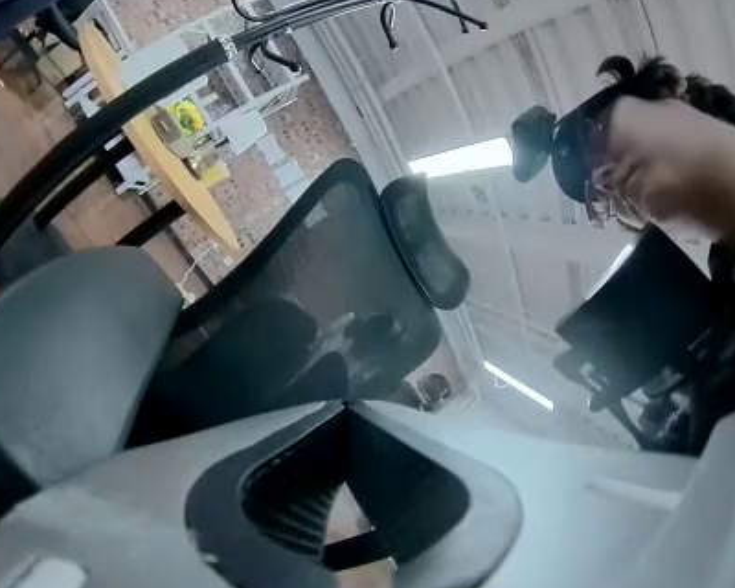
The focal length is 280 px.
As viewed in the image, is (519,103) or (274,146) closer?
(519,103)

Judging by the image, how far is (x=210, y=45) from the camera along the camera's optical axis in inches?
12.02

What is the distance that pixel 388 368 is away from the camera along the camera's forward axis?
627 mm

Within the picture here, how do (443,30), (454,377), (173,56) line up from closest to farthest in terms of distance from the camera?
(173,56) < (443,30) < (454,377)

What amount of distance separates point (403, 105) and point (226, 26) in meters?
1.816

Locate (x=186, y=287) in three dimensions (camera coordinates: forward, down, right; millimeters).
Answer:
(1955, -23, -1448)

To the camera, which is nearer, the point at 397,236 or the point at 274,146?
the point at 397,236

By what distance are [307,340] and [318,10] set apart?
63.0cm

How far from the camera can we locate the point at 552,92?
1.436 meters

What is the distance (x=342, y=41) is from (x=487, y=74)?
149.0cm

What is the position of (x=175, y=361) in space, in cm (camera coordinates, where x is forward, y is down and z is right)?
(35.6, 10.8, -28.2)

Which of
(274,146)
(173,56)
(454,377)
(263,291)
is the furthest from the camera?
(454,377)

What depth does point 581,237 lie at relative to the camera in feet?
6.304

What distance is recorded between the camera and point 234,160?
2239 millimetres

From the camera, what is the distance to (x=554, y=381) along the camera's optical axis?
9.935 feet

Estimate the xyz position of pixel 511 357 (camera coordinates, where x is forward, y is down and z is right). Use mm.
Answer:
(3525, 859, 1905)

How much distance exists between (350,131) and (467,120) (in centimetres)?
127.1

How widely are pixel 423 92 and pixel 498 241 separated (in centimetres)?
156.3

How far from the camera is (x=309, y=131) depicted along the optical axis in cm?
252.1

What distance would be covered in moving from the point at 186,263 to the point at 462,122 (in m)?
2.747

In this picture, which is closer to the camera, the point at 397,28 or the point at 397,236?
the point at 397,236

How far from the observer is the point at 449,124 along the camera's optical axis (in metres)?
2.146

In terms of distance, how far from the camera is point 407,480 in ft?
0.258
